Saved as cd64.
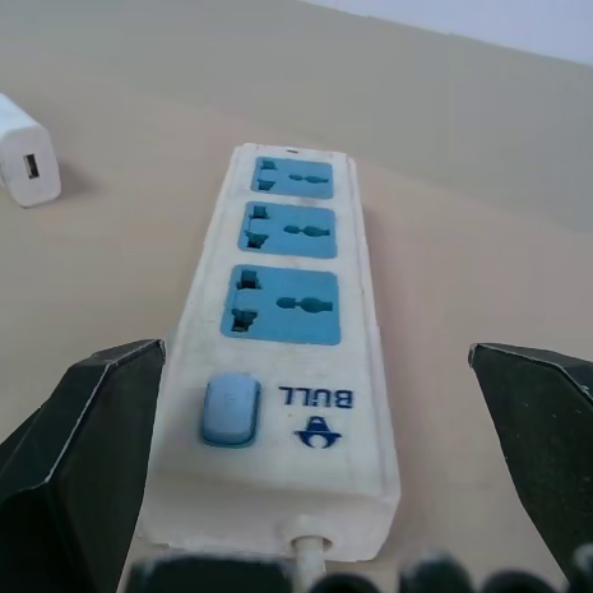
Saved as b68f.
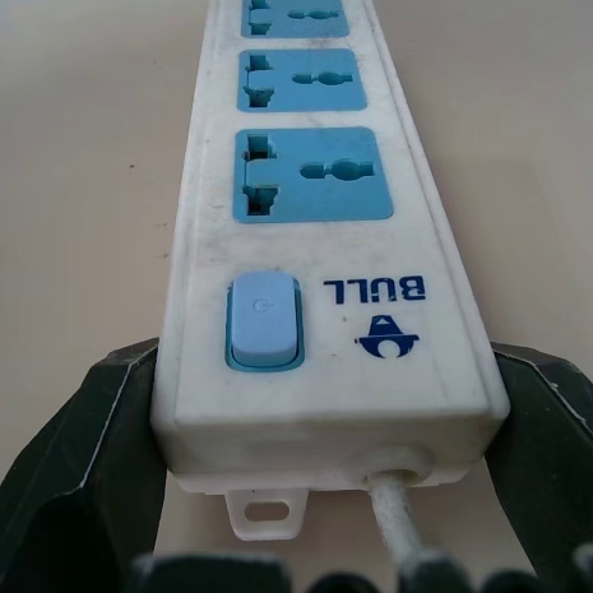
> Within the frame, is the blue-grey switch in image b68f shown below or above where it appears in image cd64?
above
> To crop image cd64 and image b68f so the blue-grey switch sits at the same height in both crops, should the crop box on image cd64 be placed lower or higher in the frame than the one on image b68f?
lower
